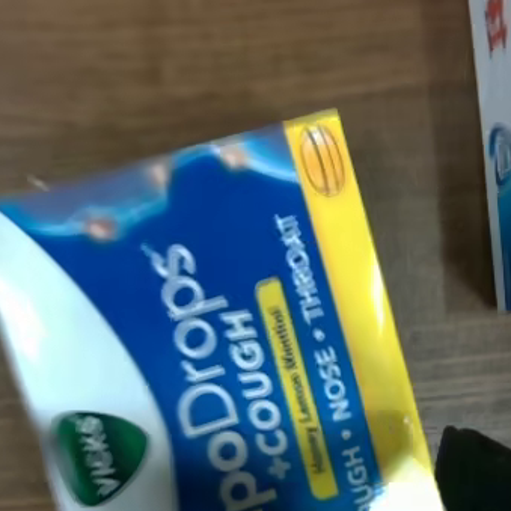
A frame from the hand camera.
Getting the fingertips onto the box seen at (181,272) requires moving 0.7 centimetres left, 3.0 centimetres up and 1.6 centimetres forward.
